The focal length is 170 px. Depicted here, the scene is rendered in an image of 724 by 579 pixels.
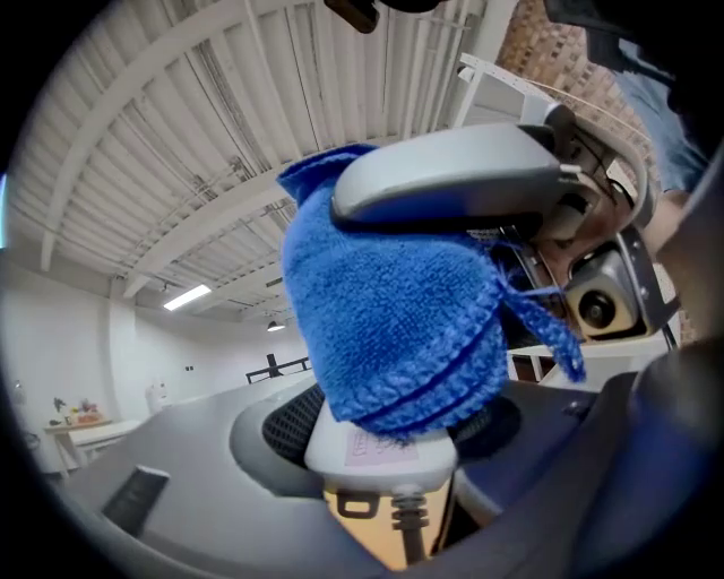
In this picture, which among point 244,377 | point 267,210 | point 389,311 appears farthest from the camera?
point 244,377

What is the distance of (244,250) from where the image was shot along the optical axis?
2385 mm

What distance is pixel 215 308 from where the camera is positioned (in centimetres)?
320.8

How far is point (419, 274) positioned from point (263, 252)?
3257mm

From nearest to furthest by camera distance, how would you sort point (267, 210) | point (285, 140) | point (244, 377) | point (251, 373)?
point (285, 140) → point (267, 210) → point (251, 373) → point (244, 377)

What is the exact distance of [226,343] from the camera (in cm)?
315.9

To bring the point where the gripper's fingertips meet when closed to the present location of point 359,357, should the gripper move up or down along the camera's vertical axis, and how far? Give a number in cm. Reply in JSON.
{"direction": "up", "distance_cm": 2.9}

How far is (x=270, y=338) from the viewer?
4.119 m

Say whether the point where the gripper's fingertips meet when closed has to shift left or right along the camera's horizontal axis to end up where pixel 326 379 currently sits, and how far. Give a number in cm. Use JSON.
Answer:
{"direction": "left", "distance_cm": 2.5}

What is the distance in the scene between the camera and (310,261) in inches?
2.46

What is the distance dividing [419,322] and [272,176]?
206.2 centimetres

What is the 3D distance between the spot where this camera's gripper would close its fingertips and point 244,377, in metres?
4.771

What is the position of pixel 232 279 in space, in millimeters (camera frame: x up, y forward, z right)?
(123, 2830, -2744)

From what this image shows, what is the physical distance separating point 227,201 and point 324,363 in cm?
219.4

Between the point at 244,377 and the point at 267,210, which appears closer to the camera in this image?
the point at 267,210

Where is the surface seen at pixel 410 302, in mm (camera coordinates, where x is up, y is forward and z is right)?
(-5, 54, 12)

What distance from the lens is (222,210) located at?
4.460 feet

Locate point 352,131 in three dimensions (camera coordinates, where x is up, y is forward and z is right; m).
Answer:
(1.603, 1.409, -0.199)

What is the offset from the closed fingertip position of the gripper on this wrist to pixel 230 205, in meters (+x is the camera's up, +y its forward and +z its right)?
(0.891, 1.261, -1.468)

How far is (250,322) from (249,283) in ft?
6.357

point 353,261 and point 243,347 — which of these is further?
point 243,347

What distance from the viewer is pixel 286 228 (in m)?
2.393

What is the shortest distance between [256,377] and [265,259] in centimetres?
249.5

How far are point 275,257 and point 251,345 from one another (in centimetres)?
267.9

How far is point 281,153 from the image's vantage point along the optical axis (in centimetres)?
135.4

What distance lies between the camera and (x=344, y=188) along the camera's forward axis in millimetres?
58
